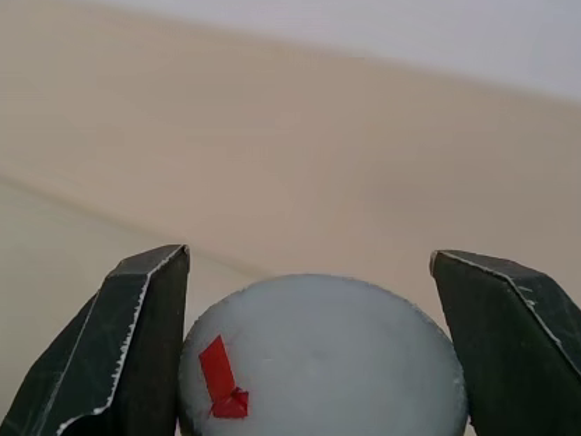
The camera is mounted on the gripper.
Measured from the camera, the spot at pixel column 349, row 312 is 9.3 centimeters away.
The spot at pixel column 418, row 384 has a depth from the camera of 8.3 centimeters.
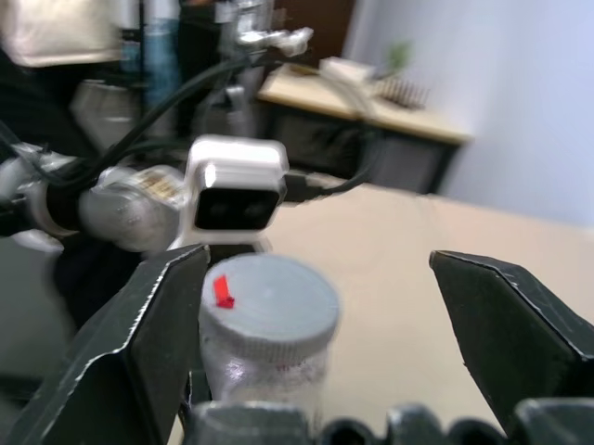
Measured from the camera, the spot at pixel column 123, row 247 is 28.7 centimeters away.
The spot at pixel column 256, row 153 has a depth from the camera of 18.1 centimeters.
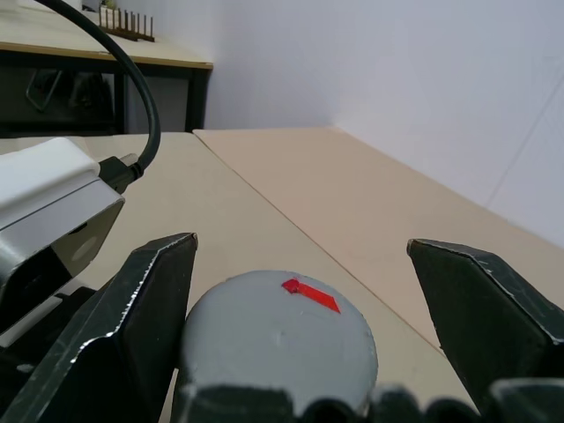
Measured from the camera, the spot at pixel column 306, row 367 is 6.7 centimeters away.
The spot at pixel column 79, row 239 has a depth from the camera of 11.1 centimeters.
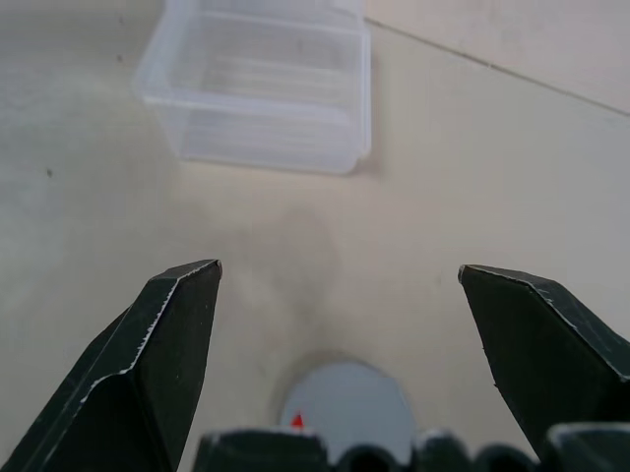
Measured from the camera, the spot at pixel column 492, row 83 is 26.1 centimeters away.
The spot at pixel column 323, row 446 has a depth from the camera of 5.0 centimeters.
